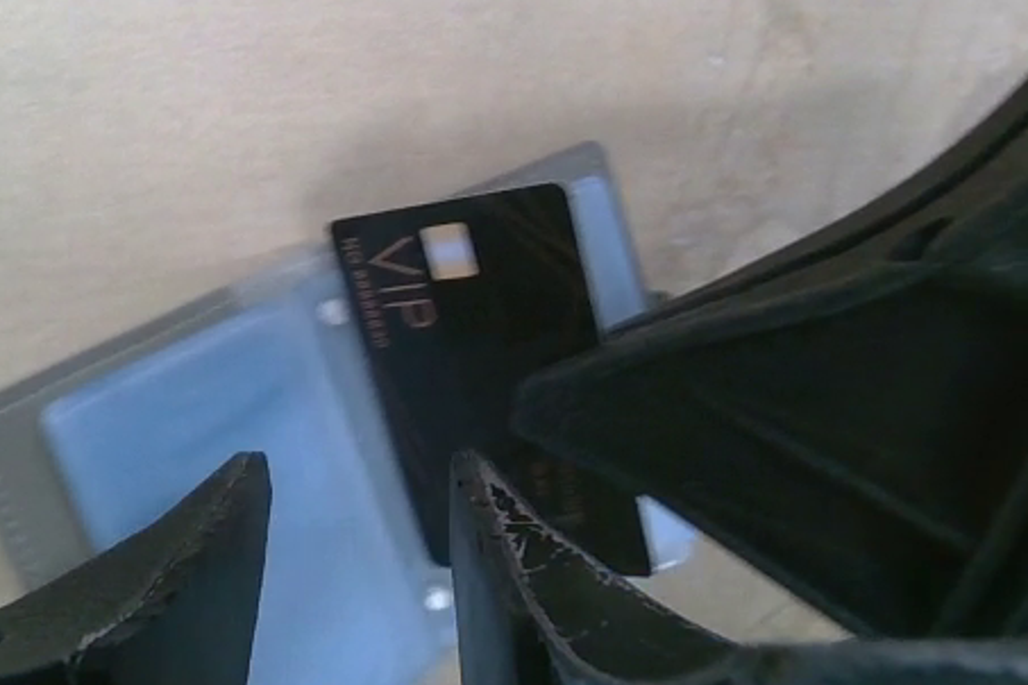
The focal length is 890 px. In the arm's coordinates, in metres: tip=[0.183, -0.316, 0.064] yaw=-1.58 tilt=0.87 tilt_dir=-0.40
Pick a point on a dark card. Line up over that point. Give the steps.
Dark card: pixel (468, 286)
Going straight down, the gripper lands at: (279, 429)
Offset right in the image ≈ 0.028 m
Offset up in the image ≈ 0.030 m
Image right, in the arm's axes = (cos(yaw), sin(yaw)) = (cos(-1.58), sin(-1.58)) = (-0.009, -1.000)
Image up, in the arm's axes = (-sin(yaw), cos(yaw)) = (1.000, -0.009)
Move = offset right × image right + offset up × image up = 0.028 × (-0.009, -1.000) + 0.030 × (1.000, -0.009) = (0.030, -0.028) m
New position = tip + move = (0.183, -0.316) + (0.030, -0.028) = (0.213, -0.344) m
Distance to move = √(0.030² + (-0.028)²) = 0.041 m
Lined up before moving (within 0.02 m)? 0.041 ≥ 0.02, so no
